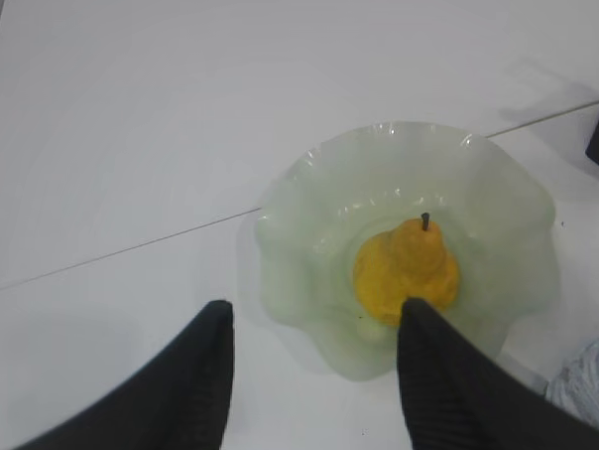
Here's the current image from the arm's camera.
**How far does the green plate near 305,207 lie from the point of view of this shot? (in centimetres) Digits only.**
41.6

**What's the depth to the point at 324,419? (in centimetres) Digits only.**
35.2

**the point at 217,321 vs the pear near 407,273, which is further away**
pear near 407,273

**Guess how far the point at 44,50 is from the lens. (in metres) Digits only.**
0.712

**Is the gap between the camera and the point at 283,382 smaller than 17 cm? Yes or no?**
No

